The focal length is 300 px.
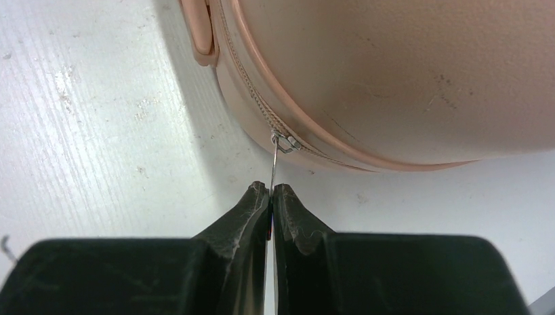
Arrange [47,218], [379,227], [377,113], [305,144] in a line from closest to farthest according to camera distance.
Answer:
1. [377,113]
2. [305,144]
3. [47,218]
4. [379,227]

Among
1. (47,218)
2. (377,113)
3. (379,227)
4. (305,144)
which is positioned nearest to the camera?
(377,113)

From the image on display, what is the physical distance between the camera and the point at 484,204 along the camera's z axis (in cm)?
31.0

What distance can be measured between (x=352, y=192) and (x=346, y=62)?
0.185m

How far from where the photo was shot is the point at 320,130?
130 mm

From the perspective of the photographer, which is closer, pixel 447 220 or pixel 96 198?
pixel 96 198

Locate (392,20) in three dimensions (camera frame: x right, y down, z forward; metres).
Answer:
(0.032, -0.039, 0.082)

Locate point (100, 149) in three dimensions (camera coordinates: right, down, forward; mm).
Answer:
(-128, -6, 211)

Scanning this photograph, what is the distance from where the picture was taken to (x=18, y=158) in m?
0.196

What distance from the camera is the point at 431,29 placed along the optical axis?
7.9cm

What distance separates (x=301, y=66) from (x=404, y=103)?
39mm

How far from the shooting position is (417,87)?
0.091 metres

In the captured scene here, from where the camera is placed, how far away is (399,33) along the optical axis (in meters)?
0.084

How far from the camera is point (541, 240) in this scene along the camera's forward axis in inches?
12.95

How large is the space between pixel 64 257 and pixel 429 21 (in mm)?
92

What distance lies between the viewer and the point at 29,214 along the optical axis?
194 millimetres

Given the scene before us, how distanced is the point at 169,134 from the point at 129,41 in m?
0.078

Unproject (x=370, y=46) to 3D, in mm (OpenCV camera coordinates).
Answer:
(29, -34, 90)

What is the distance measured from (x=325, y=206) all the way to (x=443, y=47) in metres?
0.191

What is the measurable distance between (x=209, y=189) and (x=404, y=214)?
18.4 cm

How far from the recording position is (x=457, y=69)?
0.083m

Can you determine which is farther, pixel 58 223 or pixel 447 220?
pixel 447 220

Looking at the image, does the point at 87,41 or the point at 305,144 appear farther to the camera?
the point at 87,41
